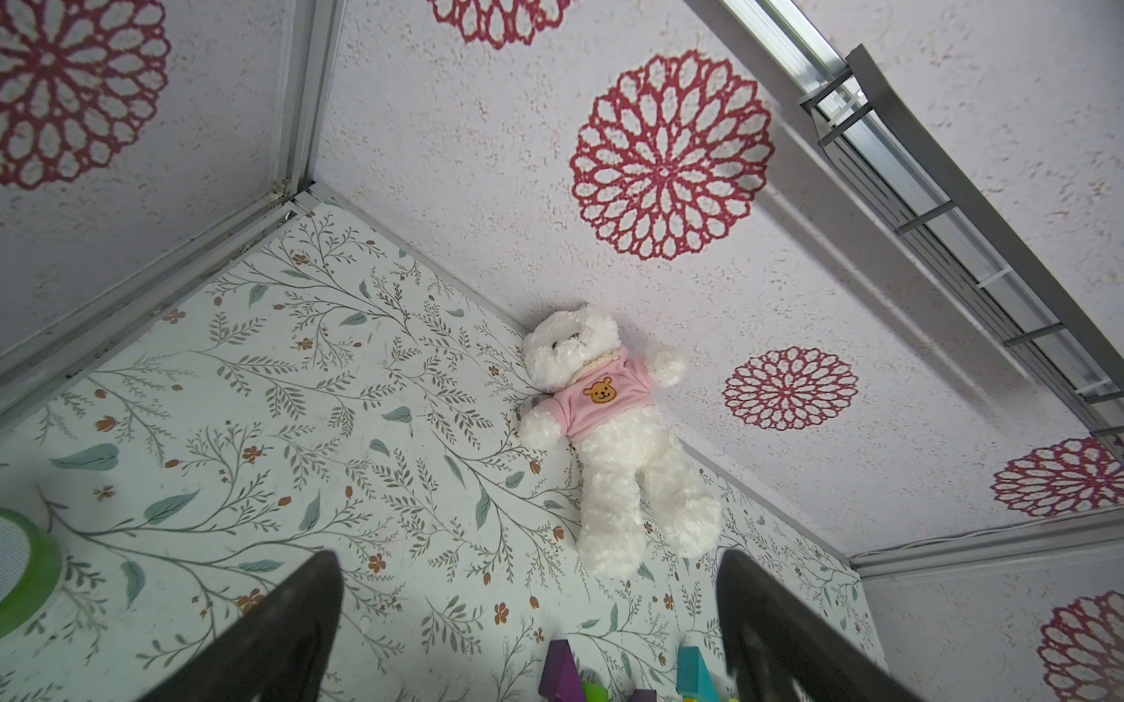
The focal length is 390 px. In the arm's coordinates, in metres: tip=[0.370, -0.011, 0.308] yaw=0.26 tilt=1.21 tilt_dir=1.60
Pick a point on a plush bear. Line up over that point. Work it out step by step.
Plush bear: pixel (603, 381)
Spot straight below the gripper: (326, 644)
Offset right in the image ≈ 0.228 m
Offset up in the image ≈ 0.254 m
Image right, in the arm's axes = (cos(yaw), sin(yaw)) = (cos(0.26), sin(0.26)) = (0.966, 0.257)
Image up, in the arm's axes = (-sin(yaw), cos(yaw)) = (-0.257, 0.966)
Move = offset right * image right + offset up * image up = 0.228 * (0.966, 0.257) + 0.254 * (-0.257, 0.966) = (0.155, 0.304) m
Goal = tip + move = (0.370, -0.011) + (0.155, 0.304) = (0.525, 0.293) m
Distance to move = sqrt(0.155^2 + 0.304^2) = 0.341 m
Already lined up (within 0.02 m)? 0.341 >= 0.02, so no
